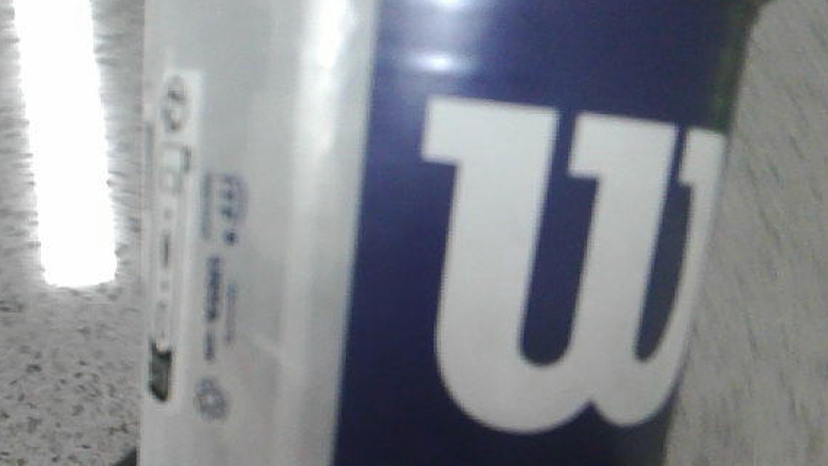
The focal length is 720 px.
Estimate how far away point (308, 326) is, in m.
0.068
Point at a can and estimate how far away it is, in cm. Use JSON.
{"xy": [431, 193], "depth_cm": 6.4}
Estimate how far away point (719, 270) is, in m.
0.217
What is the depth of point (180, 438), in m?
0.077
